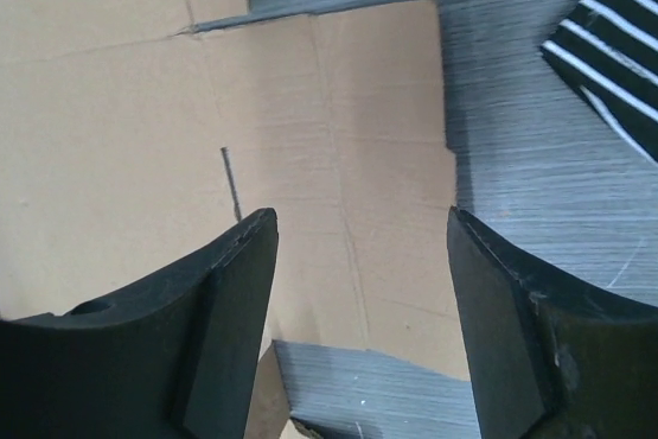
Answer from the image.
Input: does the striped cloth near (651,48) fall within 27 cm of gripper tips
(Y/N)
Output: Y.
